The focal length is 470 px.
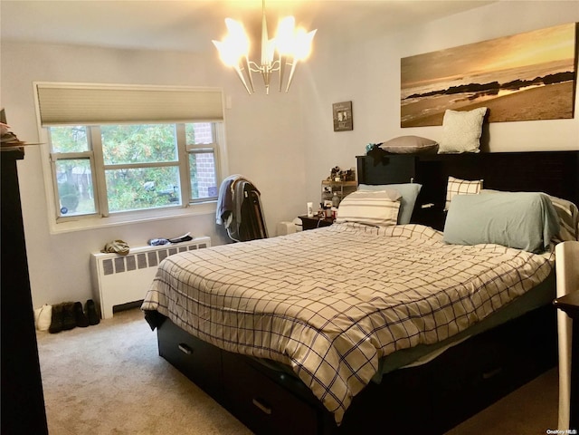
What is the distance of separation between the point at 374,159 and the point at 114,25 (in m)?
2.33

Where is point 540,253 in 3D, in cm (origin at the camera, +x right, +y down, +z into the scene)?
(146, 21, 273)

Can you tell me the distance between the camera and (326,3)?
3137mm

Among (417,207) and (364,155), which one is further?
(364,155)

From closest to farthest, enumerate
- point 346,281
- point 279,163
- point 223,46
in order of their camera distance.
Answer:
point 346,281 → point 223,46 → point 279,163

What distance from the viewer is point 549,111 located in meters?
3.13

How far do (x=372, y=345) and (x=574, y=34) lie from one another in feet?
8.02

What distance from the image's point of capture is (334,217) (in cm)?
448

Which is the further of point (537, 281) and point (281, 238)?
point (281, 238)

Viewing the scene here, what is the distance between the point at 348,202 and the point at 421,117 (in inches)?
37.5

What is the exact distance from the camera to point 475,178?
3486mm

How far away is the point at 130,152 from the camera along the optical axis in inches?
176

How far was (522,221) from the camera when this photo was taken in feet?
8.99

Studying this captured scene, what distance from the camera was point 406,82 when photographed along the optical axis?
4035 mm

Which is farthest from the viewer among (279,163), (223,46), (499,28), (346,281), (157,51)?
(279,163)

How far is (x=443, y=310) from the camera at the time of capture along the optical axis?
2.17 meters

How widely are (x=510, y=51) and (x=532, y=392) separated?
7.36 ft

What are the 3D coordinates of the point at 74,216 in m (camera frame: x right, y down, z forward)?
(-1.93, -0.01, 4.21)

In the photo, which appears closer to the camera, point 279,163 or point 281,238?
point 281,238

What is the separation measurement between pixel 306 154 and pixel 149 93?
1.84 meters

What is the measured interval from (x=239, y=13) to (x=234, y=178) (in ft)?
5.64

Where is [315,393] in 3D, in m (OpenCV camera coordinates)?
(0.10, 0.67, 1.78)

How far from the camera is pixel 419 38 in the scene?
3.90 m
